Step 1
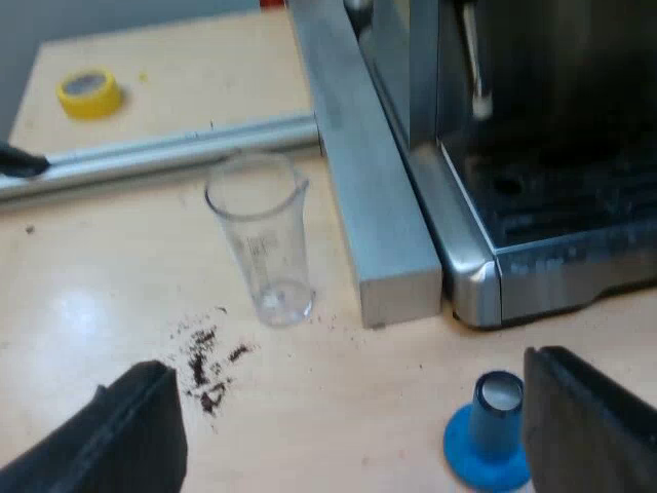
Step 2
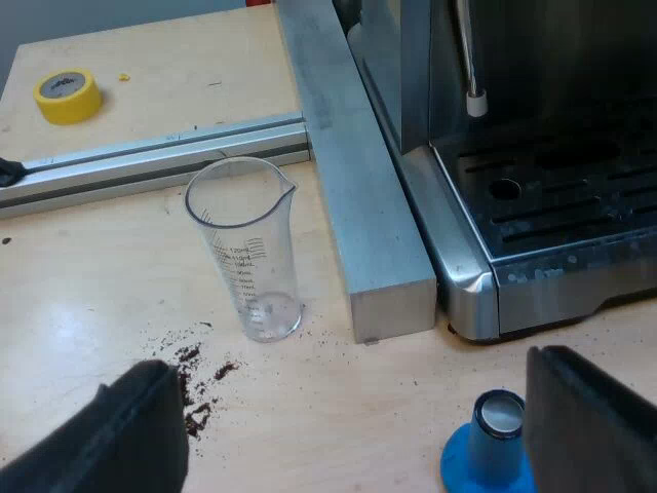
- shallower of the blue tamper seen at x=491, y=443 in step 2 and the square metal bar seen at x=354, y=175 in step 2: the blue tamper
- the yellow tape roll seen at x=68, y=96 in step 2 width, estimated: 5.5cm
